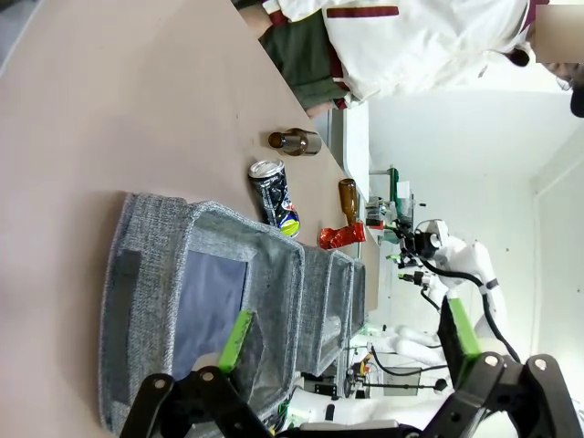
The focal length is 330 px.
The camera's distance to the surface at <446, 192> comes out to 356 centimeters.
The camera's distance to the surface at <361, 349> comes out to 205 centimeters.
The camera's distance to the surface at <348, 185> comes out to 106 centimeters.
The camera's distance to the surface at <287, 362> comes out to 46 centimeters.
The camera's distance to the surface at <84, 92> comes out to 22 centimeters.
